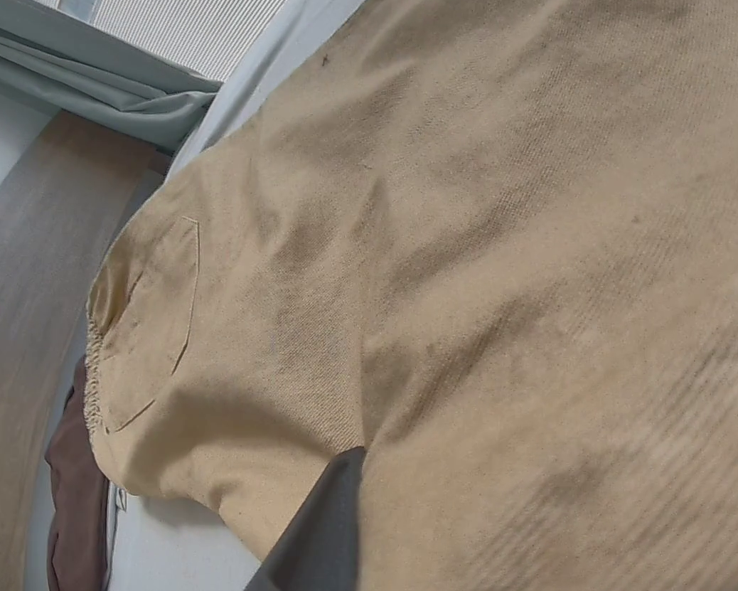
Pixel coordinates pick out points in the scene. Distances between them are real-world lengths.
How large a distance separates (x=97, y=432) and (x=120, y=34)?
1233 millimetres

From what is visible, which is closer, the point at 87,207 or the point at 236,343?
the point at 236,343

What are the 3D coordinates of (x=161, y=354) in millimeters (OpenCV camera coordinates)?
(-129, 38, 211)

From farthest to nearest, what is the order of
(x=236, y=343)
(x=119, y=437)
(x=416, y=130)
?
(x=119, y=437) → (x=236, y=343) → (x=416, y=130)

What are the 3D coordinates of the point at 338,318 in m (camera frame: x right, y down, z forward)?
(-0.011, 0.009, 0.140)

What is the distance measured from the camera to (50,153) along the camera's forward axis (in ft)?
2.906

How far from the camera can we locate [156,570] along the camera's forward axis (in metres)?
0.189

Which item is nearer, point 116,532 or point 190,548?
point 190,548

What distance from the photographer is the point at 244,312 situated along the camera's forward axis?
160 millimetres

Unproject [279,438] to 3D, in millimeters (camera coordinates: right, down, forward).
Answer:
(-37, 59, 147)

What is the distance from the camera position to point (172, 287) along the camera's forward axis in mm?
223

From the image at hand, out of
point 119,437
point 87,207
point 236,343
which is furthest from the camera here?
point 87,207

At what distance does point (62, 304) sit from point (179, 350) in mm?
912

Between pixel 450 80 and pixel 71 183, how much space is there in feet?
4.120

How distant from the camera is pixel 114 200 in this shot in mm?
1001

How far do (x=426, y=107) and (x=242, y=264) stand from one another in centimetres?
11.1

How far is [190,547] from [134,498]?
177mm

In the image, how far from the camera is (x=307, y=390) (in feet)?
0.454

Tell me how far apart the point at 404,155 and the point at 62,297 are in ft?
3.453

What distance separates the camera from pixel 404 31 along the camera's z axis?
14.8cm

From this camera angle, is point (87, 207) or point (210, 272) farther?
point (87, 207)

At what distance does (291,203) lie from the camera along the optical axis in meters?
0.163

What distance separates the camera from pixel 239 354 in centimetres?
15.4
